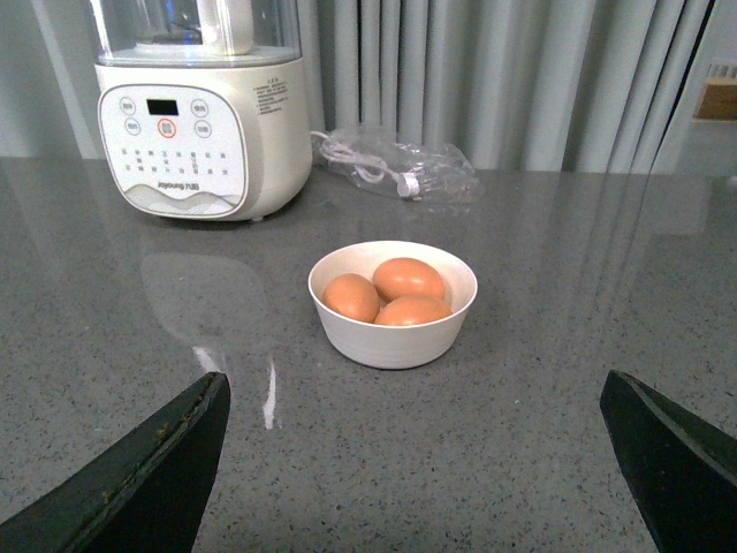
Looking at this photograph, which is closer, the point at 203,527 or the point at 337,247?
the point at 203,527

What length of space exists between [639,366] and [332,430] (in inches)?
8.54

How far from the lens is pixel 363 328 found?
28.1 centimetres

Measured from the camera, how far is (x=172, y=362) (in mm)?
318

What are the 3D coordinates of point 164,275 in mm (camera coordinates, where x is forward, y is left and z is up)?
(420, 189, 6)

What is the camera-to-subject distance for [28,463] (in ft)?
0.81

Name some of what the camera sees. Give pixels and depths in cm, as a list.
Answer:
- bowl [392,347]: 28.9 cm

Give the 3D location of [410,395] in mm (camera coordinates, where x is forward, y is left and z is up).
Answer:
(292, -26, -72)

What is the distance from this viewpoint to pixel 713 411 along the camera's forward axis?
0.923 feet

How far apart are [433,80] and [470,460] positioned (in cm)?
56.3

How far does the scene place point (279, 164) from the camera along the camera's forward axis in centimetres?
48.8

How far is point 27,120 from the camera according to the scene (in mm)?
756

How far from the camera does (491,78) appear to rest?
66.2 centimetres

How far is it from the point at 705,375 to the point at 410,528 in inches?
9.28

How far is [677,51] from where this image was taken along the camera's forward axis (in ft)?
1.99

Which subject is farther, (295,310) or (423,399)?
(295,310)

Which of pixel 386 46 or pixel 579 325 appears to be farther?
pixel 386 46

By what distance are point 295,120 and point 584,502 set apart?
0.44m
